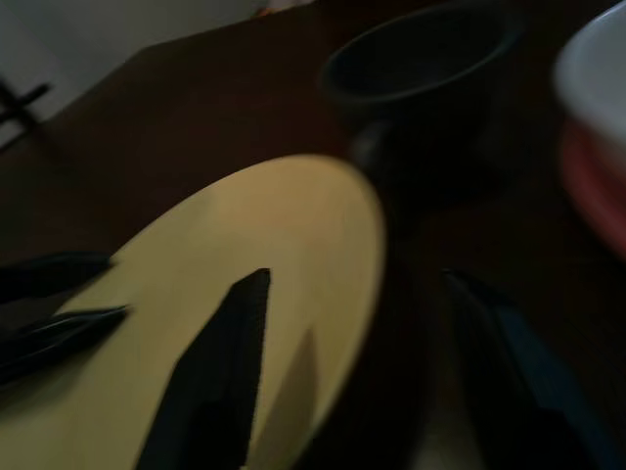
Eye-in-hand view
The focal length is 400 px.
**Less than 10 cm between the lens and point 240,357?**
yes

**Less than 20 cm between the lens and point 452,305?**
yes

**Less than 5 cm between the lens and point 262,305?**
no

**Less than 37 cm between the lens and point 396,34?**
yes

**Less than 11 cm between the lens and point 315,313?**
no

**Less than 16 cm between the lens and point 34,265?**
no

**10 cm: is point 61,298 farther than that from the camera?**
yes

